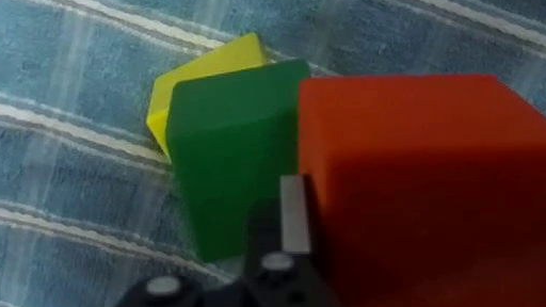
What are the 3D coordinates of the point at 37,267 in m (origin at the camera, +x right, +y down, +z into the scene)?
(-0.114, 0.055, 0.357)

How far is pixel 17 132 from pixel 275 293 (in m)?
0.234

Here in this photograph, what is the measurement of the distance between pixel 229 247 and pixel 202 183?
2.5cm

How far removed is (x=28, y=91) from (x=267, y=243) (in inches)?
8.20

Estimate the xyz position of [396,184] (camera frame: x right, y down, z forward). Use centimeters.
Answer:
(2.4, 0.6, 13.9)

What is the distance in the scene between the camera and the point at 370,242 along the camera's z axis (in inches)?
5.64

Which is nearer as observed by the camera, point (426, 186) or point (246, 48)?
point (426, 186)

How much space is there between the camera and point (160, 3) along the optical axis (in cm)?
30.1

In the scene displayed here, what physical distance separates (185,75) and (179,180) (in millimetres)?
86

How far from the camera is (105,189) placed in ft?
1.109

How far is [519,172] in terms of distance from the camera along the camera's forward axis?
0.139 meters

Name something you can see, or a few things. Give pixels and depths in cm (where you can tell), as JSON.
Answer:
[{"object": "green block", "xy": [238, 147], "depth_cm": 22.4}, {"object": "yellow block", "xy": [205, 71]}, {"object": "red block", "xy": [440, 173], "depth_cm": 13.9}]

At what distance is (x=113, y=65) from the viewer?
31.2 cm

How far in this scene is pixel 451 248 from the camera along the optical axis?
14.5cm

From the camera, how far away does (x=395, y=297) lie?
148mm

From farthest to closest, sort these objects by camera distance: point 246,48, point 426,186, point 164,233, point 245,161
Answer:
point 164,233 > point 246,48 > point 245,161 > point 426,186

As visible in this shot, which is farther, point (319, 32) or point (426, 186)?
point (319, 32)

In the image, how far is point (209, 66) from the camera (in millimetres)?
301
